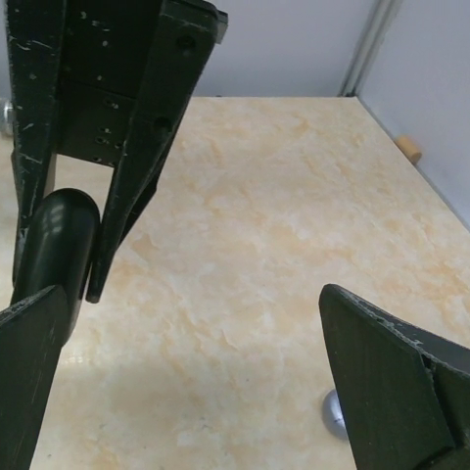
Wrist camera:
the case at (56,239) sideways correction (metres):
0.050 left
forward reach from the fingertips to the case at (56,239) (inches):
0.7
